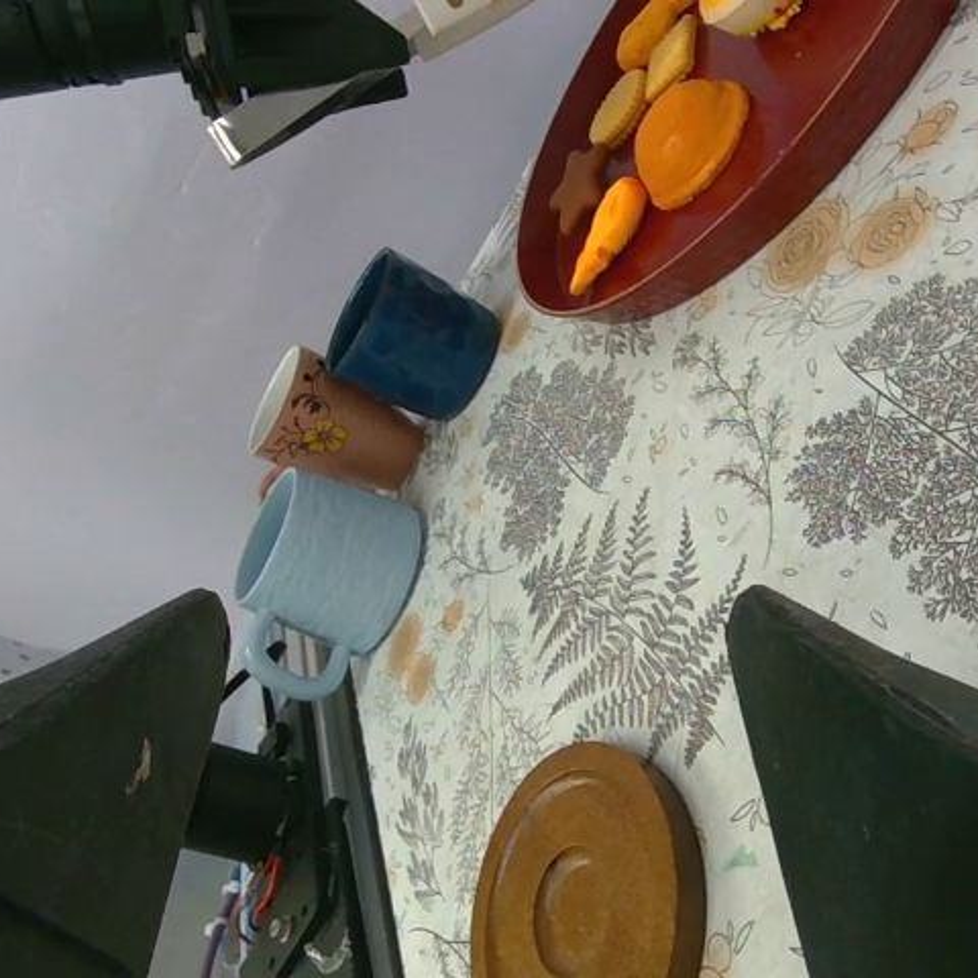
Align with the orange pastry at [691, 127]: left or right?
right
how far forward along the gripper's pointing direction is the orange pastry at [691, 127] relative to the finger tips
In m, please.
approx. 0.306 m
